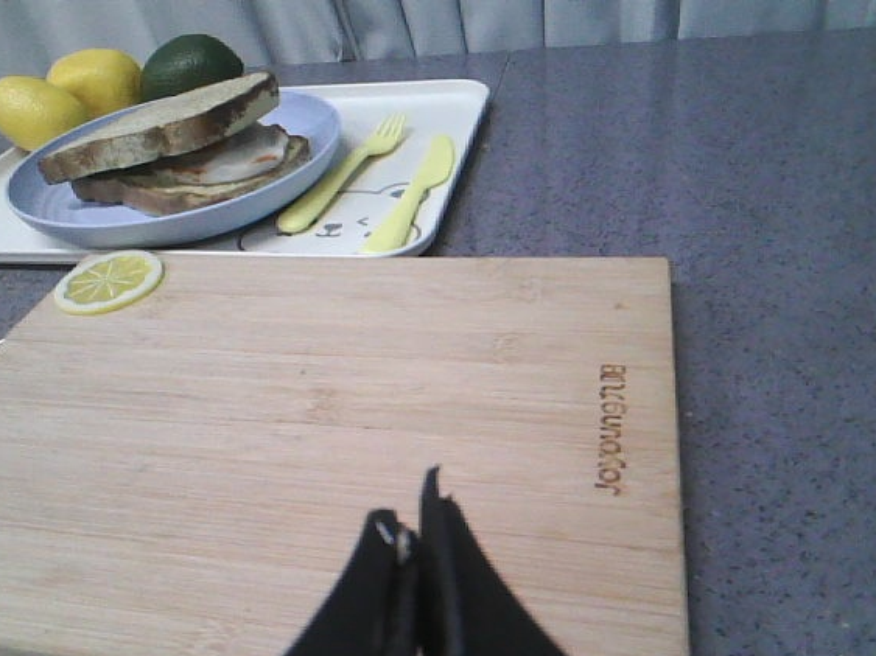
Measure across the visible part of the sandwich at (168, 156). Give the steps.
True span ≈ 14.1 cm
Edges: (70, 184), (277, 125)
Span in the image = √((277 − 70)² + (184 − 125)²) = 215 px
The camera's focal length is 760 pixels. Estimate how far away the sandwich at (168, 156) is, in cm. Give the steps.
Depth = focal length × true span ÷ span in the image = 760 × 14.1 ÷ 215 = 49.8 cm
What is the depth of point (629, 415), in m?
0.294
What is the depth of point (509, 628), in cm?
7.9
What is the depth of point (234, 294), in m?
0.403
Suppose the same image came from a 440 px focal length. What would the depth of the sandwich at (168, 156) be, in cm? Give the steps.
Depth = focal length × true span ÷ span in the image = 440 × 14.1 ÷ 215 = 28.9 cm
